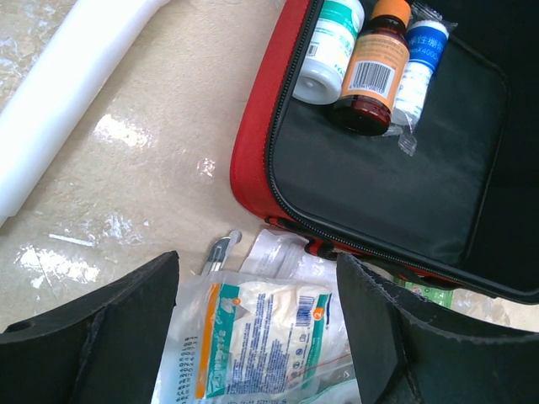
Gripper aimed at the amber bottle @ (362, 109), within 40 millimetres? Answer yes or no. Answer: No
Tell me which way, left or right, the TCP should go for the white bottle @ (341, 20). Answer: Right
How far in front of the tool tip does the amber bottle @ (362, 109) sit along the tool axis, ignoring sideways offset (millimetres)? Roughly is fine. Answer: Around 120 millimetres
How far should the end effector advance along its axis to be level with the white bottle @ (341, 20) (millimetres)? Roughly is fine. Answer: Around 153 millimetres
